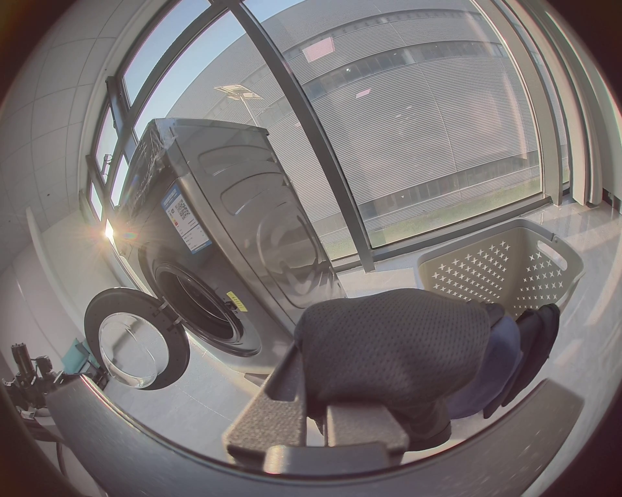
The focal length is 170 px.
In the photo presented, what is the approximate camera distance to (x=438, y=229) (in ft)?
2.86

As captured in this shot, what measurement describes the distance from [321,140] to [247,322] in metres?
0.75

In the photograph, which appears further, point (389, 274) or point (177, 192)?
point (389, 274)

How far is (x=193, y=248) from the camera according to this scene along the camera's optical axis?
25.9 cm

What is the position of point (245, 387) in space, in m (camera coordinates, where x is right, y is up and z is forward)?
(-0.304, -0.639, 0.602)

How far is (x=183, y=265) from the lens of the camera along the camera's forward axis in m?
0.32

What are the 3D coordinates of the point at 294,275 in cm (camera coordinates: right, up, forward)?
(-4.3, -6.8, 40.7)

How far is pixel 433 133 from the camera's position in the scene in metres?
0.64

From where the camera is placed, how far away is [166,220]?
24.2cm

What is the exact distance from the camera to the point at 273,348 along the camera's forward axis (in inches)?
15.09

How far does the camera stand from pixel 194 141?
22.9 centimetres

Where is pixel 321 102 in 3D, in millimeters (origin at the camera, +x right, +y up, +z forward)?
(51, 755, 703)

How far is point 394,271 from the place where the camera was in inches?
33.65

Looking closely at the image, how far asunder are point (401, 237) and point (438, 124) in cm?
67.9

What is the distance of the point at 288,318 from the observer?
33.7 cm

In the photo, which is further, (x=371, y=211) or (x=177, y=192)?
(x=371, y=211)

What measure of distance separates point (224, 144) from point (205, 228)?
20.5 centimetres

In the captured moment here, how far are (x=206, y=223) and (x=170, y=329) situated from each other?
544mm

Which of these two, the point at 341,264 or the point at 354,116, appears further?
the point at 341,264

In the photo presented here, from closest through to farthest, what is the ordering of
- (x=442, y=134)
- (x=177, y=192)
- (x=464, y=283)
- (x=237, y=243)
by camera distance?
1. (x=177, y=192)
2. (x=237, y=243)
3. (x=464, y=283)
4. (x=442, y=134)

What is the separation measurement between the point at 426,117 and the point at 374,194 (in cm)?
50.8

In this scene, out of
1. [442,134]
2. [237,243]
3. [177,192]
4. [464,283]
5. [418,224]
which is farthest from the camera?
[418,224]

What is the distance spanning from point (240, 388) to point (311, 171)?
1137mm
